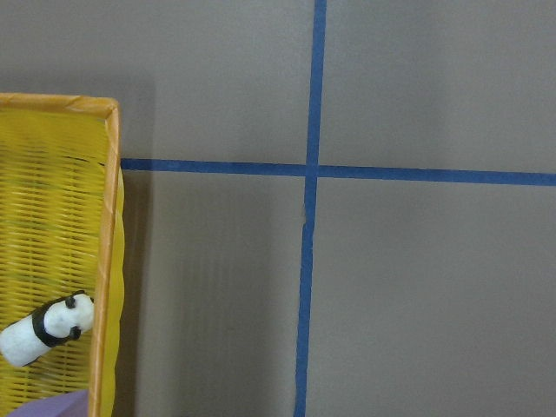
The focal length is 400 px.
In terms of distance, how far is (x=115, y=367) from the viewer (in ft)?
1.156

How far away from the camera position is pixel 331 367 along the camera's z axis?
33.9 centimetres

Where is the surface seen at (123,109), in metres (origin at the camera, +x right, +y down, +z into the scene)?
(-0.138, -0.087, 0.356)

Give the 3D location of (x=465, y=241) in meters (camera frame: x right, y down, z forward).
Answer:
(0.153, 0.029, 0.330)

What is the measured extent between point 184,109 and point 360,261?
0.201m

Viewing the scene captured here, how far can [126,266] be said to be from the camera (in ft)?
1.156

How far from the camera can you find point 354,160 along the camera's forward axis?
33.8cm

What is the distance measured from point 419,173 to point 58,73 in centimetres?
33.0

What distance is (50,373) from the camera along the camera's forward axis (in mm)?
351

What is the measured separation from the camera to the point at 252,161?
346mm

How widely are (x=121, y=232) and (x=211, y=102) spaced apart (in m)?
0.133

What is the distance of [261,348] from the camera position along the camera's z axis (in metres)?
0.344

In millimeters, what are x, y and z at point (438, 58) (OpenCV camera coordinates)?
(132, -123, 332)

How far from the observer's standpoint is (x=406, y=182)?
334 mm

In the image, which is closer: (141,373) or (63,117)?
(63,117)

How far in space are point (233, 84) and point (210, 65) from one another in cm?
2.6

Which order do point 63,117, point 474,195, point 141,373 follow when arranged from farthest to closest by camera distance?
point 141,373, point 474,195, point 63,117

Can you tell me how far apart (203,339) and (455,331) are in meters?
0.212

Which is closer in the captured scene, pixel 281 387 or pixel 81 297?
pixel 81 297

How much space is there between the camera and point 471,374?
32.9cm

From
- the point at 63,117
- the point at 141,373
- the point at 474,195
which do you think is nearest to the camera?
the point at 63,117

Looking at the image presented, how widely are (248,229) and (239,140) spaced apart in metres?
0.078
